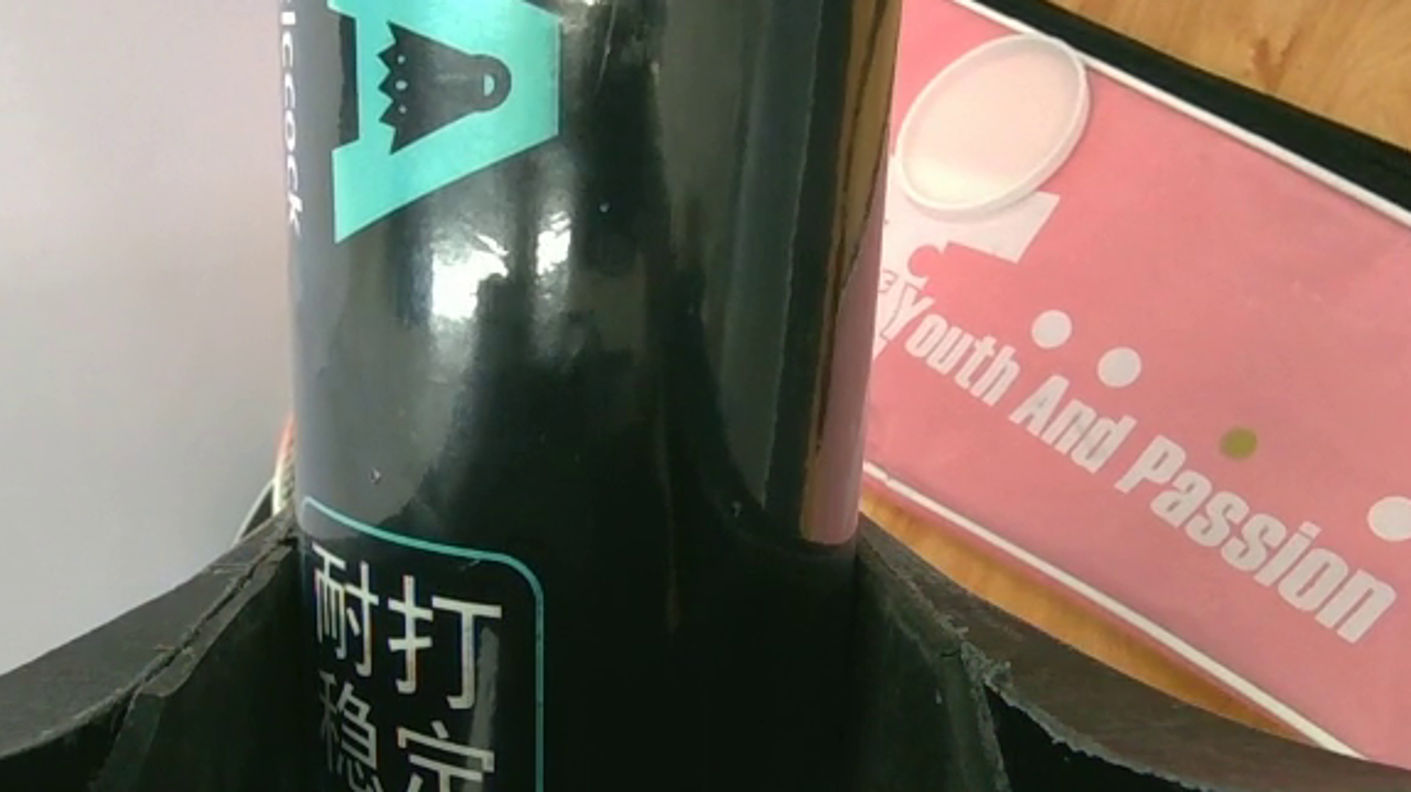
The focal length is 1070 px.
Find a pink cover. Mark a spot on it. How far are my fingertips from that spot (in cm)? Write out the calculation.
Where the fingertips would meet: at (577, 523), depth ≈ 14.9 cm
Pink cover: at (1308, 493), depth ≈ 25.1 cm
Forward = object depth - fingertip depth = 25.1 - 14.9 = 10.2 cm
Right of the fingertips ≈ 17.3 cm
Down from the fingertips ≈ 0.5 cm
Straight-line distance = √(forward² + right² + down²) = √(10.2² + 17.3² + 0.5²) = 20.1 cm
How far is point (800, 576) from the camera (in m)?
0.10
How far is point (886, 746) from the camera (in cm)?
10.6
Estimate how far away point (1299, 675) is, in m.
0.24
